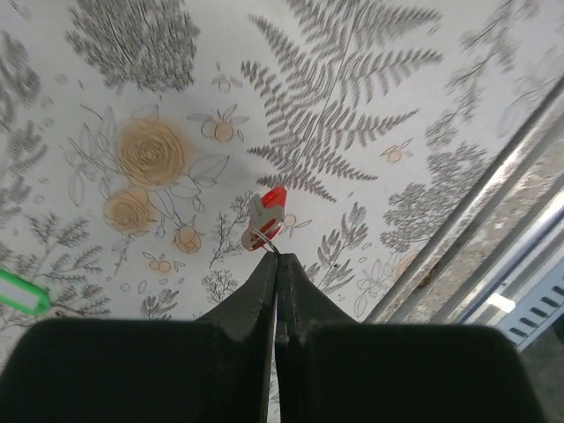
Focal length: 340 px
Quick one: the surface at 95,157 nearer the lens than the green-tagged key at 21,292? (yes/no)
yes
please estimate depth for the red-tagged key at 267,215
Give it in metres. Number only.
0.168
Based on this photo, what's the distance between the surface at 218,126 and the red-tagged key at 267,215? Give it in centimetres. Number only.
6.0
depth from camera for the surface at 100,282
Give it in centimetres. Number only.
22.5
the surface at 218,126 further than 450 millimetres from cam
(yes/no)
no
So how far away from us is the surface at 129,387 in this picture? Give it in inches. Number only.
1.2
